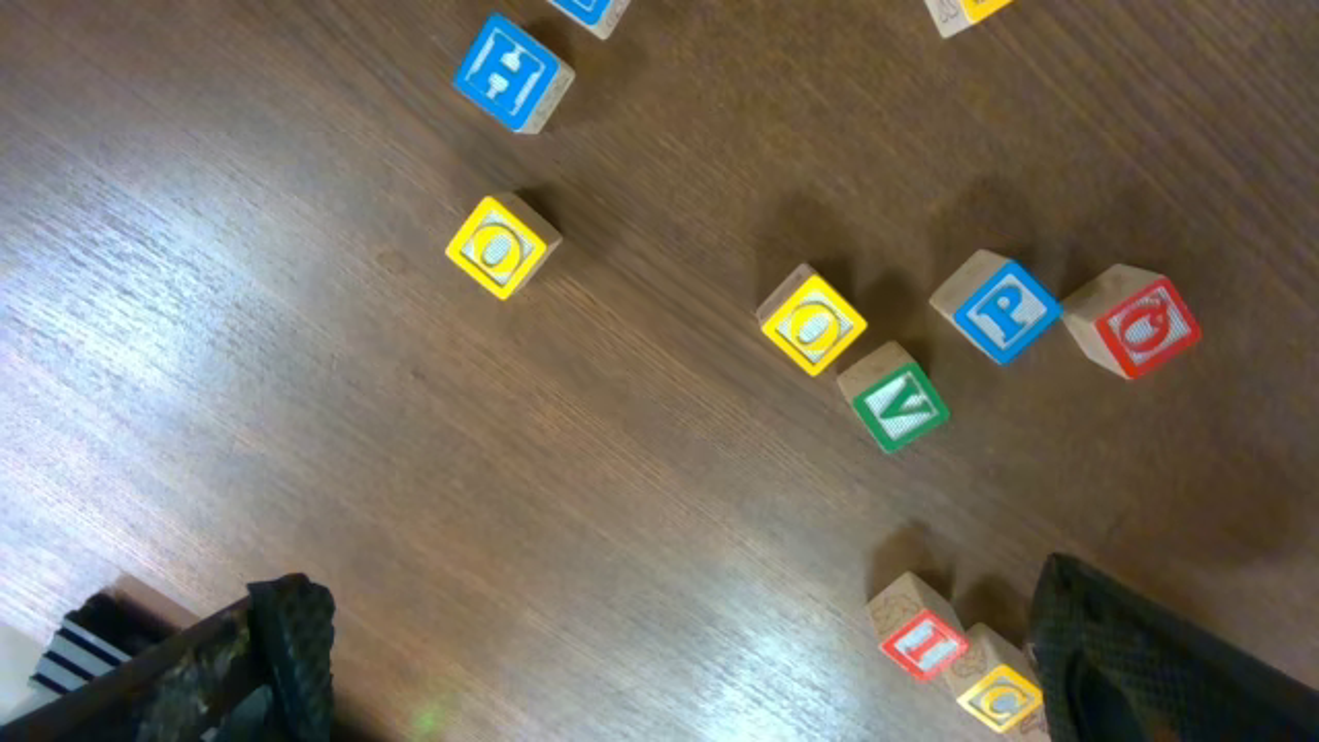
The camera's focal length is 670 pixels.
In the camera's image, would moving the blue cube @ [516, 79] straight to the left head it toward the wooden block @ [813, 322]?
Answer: no
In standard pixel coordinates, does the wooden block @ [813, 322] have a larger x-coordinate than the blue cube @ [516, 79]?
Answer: yes
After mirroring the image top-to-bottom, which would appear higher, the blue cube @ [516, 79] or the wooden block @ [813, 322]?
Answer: the wooden block
